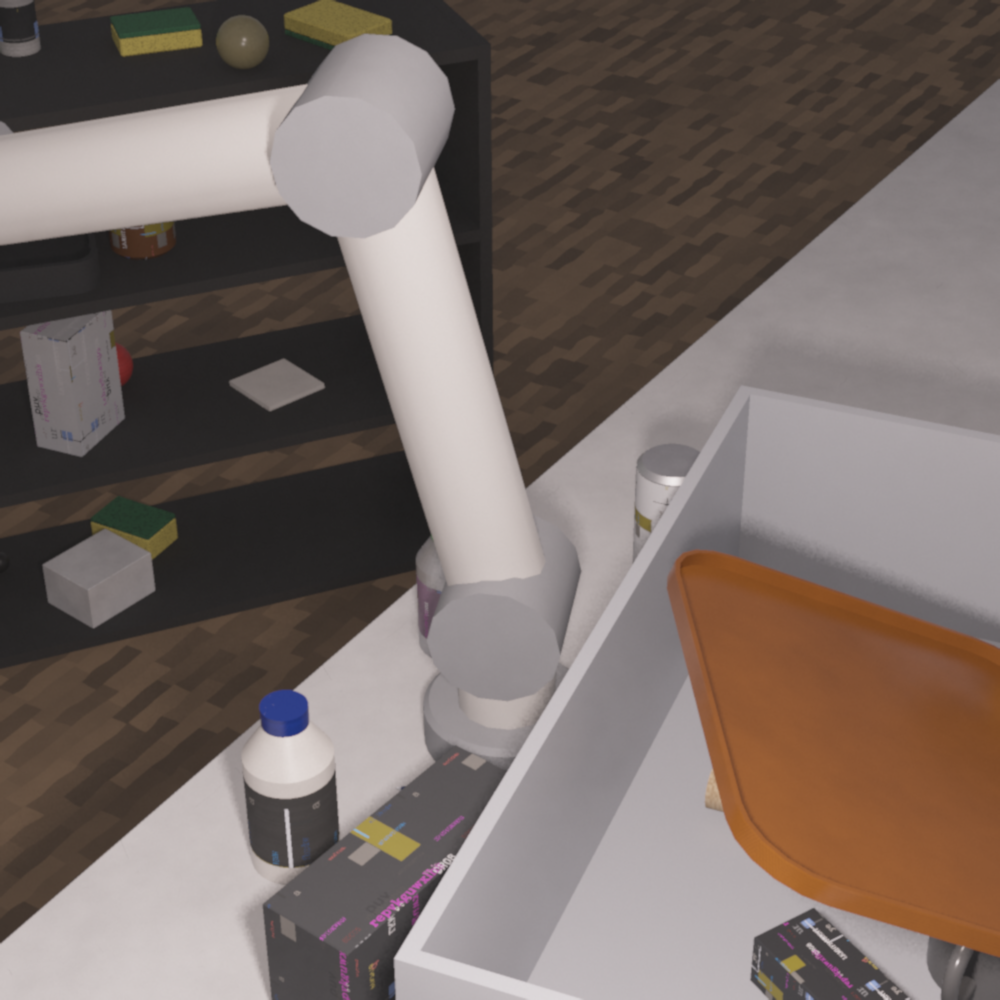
Need depth of the bottle at (289, 788) from the camera.
approx. 1.25 m
Which one is deeper in the image, the spot at pixel (110, 415) or the box at (374, 886)?
the spot at pixel (110, 415)
What distance separates the spot at pixel (773, 218) from the camera?
approx. 3.49 m
In the actual world, the spot at pixel (110, 415) is how far from the bottle at (289, 788)?
approx. 1.29 m
Which is further into the scene, the spot at pixel (231, 236) or the spot at pixel (580, 175)?
the spot at pixel (580, 175)
